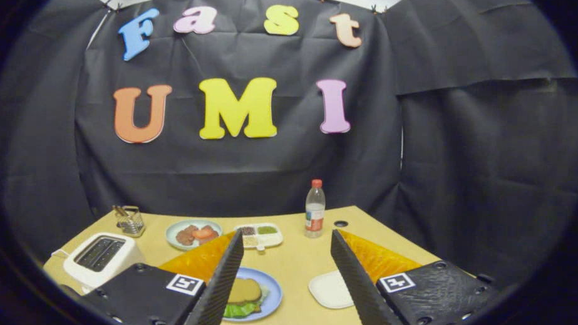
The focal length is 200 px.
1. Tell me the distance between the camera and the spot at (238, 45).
809 millimetres
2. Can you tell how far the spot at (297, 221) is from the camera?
780 millimetres
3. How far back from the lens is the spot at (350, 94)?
957 millimetres
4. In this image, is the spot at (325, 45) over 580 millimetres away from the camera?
Yes
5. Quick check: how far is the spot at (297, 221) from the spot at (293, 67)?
821 millimetres
